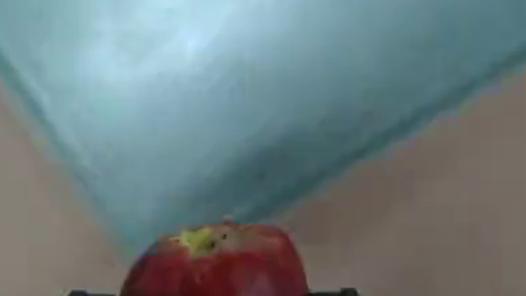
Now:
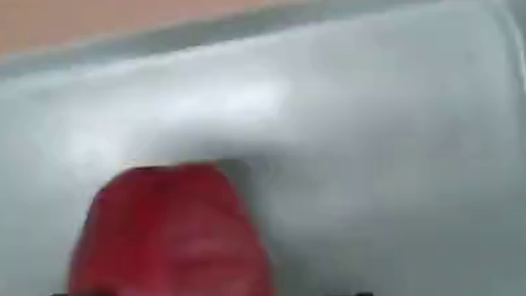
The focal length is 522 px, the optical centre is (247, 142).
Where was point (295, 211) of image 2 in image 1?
out of view
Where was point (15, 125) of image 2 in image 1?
out of view
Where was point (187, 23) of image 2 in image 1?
out of view
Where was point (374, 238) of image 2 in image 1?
out of view
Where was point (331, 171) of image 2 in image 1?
out of view
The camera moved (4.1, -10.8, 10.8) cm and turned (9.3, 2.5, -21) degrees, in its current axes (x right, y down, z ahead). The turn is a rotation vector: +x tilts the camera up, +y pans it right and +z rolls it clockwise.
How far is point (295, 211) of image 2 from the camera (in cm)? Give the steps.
Match in image 1: out of view, so can't triangulate
Estimated depth ≈ 23.9 cm
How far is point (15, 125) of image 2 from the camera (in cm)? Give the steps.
Match in image 1: out of view, so can't triangulate
Estimated depth ≈ 23.7 cm
